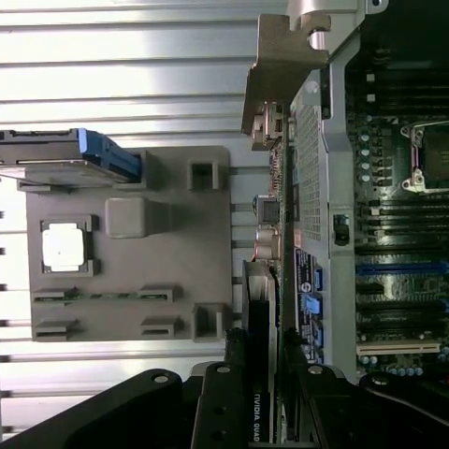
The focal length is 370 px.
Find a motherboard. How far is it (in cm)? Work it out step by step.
Pixel: (447, 144)
Opposite edges: (446, 70), (446, 366)
Apparent size = 366 - 70 = 296 px
Actual size ≈ 31.0 cm
Distance from the camera = focal length * actual size / apparent size = 370 * 31.0 / 296 = 38.8 cm
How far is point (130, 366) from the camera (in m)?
0.407
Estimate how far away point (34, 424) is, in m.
0.409
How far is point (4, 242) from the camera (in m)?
0.404
